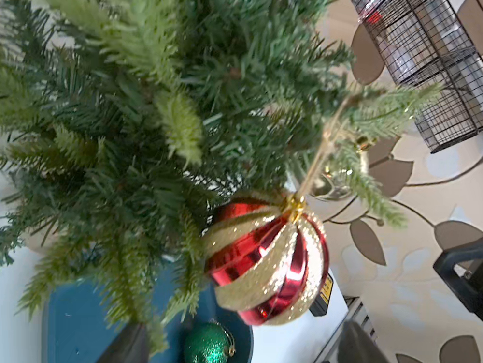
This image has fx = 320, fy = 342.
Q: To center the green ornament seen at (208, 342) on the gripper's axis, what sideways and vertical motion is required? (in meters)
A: left: 0.044 m, down: 0.285 m
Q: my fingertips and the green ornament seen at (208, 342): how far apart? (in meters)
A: about 0.348 m
